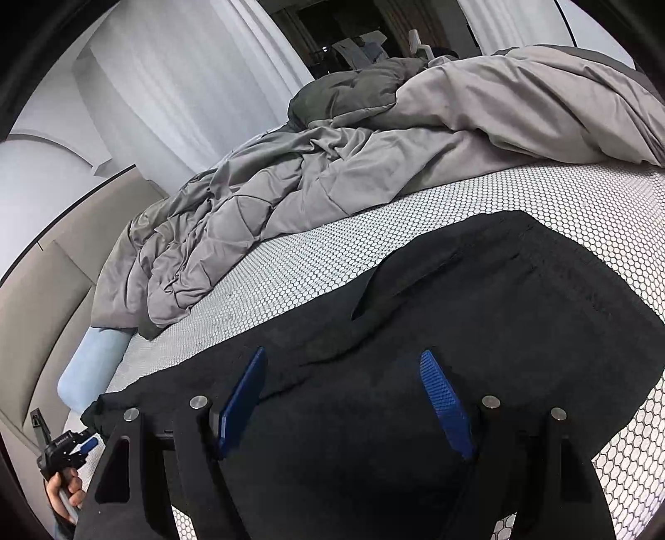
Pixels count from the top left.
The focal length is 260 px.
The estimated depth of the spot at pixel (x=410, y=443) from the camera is 13.8 centimeters.
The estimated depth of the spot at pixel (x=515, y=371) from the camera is 13.0 centimeters.
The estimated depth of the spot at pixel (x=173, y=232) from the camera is 67.3 centimeters.
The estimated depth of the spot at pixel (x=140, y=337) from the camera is 62.3 centimeters.
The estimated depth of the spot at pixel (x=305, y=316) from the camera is 29.3 centimeters.
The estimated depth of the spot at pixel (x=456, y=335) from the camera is 17.3 centimeters.
